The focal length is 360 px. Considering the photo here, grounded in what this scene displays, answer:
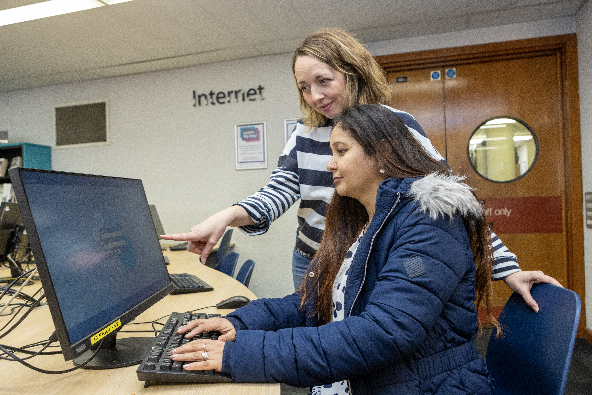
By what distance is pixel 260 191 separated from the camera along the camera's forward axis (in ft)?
4.23

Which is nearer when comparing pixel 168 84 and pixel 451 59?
pixel 451 59

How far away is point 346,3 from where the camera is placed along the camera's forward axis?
8.56 ft

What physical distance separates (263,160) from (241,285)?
86.3 inches

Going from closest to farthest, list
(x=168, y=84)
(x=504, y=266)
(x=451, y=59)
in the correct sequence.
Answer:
(x=504, y=266)
(x=451, y=59)
(x=168, y=84)

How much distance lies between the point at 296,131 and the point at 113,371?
3.16ft

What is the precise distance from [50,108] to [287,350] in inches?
181

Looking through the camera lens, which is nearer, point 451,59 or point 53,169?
point 451,59

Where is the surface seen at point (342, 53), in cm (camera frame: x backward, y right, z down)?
(-121, 16, -48)

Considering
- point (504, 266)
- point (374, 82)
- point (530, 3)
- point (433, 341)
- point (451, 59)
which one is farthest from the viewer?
point (451, 59)

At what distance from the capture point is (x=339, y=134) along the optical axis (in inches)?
38.5

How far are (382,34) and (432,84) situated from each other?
63 cm

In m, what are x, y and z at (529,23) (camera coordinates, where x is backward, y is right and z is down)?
(-2.94, 1.90, -1.42)

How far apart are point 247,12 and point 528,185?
2.69 m

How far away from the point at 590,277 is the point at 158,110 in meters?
4.16

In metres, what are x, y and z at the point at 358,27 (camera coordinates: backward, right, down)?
(-3.02, 0.52, -1.42)

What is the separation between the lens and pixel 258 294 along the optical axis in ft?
12.0

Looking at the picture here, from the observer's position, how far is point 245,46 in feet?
10.9

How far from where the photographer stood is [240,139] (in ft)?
11.9

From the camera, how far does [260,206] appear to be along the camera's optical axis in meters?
1.17

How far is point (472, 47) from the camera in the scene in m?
3.05

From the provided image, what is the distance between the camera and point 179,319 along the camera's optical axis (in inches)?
36.4

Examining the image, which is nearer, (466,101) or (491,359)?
(491,359)
